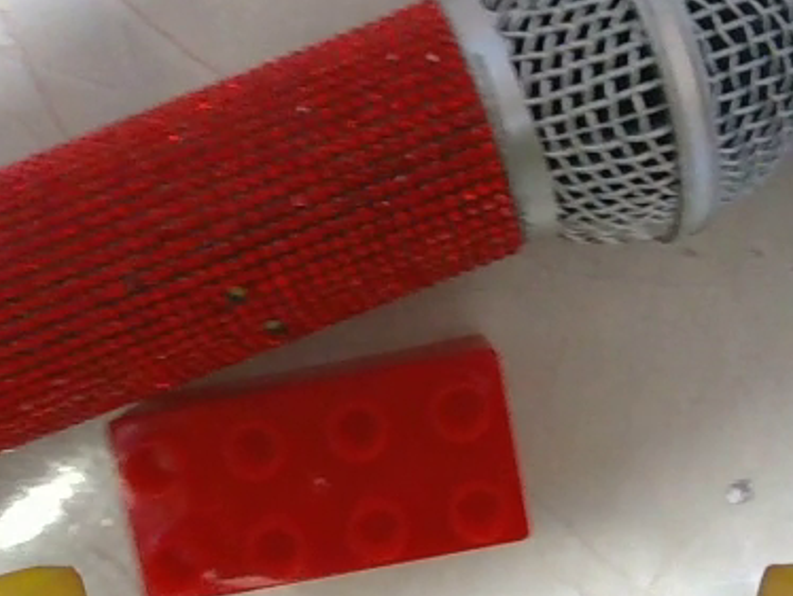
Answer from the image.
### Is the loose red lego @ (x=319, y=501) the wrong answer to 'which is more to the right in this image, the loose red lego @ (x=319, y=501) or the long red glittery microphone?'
no

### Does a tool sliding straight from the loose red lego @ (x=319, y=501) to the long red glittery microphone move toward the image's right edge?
no

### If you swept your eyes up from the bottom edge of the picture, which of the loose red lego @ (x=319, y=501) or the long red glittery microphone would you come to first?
the loose red lego

